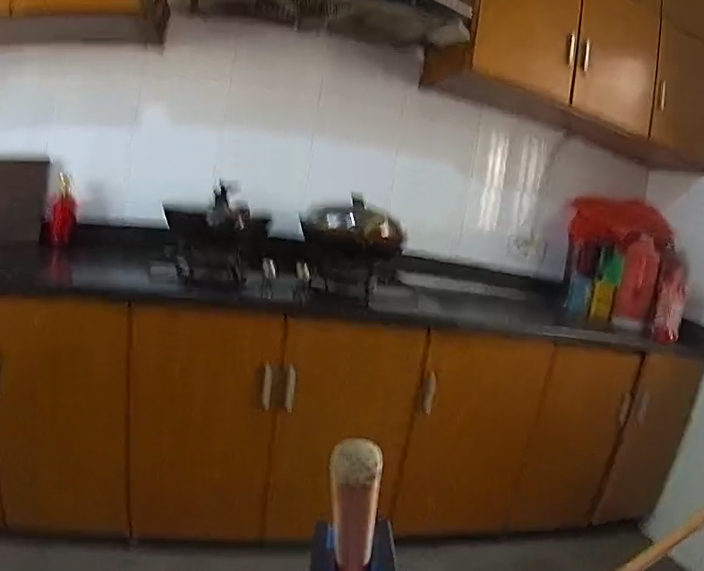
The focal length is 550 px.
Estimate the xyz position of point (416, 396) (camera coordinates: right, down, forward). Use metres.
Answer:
(0.173, 0.294, 1.451)

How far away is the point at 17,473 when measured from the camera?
3.953ft

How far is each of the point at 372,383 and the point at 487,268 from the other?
2.819ft

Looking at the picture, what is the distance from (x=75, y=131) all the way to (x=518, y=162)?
5.173 ft

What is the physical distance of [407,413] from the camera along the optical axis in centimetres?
145.5

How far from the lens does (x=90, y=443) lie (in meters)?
1.25

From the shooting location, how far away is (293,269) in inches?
61.14

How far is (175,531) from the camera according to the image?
4.450ft

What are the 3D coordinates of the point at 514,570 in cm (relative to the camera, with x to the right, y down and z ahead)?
(52.6, 88.4, 152.1)

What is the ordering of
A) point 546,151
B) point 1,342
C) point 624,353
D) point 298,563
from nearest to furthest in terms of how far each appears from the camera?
point 1,342
point 298,563
point 624,353
point 546,151

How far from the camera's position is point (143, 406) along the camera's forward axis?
126.8 cm

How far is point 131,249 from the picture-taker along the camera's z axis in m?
1.65

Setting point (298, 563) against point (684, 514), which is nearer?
point (298, 563)

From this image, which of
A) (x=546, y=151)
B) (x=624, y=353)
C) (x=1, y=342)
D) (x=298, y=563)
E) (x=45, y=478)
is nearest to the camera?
(x=1, y=342)

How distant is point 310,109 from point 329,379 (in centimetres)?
94.7

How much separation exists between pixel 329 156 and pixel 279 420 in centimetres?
92.6

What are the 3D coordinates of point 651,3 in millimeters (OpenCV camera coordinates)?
(1077, -1120, 1640)

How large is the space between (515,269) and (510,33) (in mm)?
929

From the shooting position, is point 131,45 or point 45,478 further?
point 131,45

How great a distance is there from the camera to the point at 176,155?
1.72 metres

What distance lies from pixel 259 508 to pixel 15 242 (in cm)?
115.3

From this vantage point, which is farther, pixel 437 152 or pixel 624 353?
pixel 437 152

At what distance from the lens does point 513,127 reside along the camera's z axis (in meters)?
2.00
